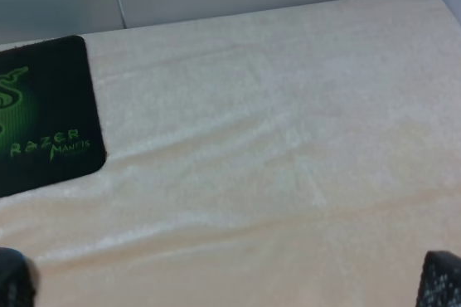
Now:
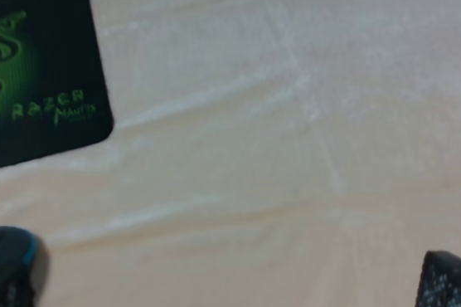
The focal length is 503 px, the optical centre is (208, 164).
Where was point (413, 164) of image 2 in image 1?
[391, 182]
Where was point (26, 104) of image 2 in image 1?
[23, 143]
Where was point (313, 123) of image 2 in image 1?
[295, 150]
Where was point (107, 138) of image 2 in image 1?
[100, 169]
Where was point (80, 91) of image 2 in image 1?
[75, 130]
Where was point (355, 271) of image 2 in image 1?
[341, 279]
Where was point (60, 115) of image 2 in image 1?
[55, 151]
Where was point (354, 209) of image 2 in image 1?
[338, 223]
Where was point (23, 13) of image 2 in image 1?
[25, 68]
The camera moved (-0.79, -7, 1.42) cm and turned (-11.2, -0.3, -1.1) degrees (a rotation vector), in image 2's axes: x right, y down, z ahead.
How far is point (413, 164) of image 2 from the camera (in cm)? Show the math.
Same point in image 1: (391, 182)
Lens distortion: small
Corrected for the turn = (391, 182) rotated by (11.2, 0.3, 1.1) degrees = (397, 87)
Shift in y = 87 - 164 = -77 px
Pixels from centre = 87 - 164 = -77 px
Depth = (focal length * move down - pixels from centre * move ahead) / shift = (503 * (-7) - (-77) * 1.42) / (-77) = (-3521 - (-109.34)) / (-77) = -3411.66 / (-77) = 44.3 cm
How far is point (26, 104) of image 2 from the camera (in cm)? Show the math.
Same point in image 1: (23, 143)
Lens distortion: small
Corrected for the turn = (23, 143) rotated by (11.2, 0.3, 1.1) degrees = (22, 39)
Shift in y = 39 - 104 = -65 px
Pixels from centre = 39 - 164 = -125 px
Depth = (focal length * move down - pixels from centre * move ahead) / shift = (503 * (-7) - (-125) * 1.42) / (-65) = (-3521 - (-177.5)) / (-65) = -3343.5 / (-65) = 51.4 cm
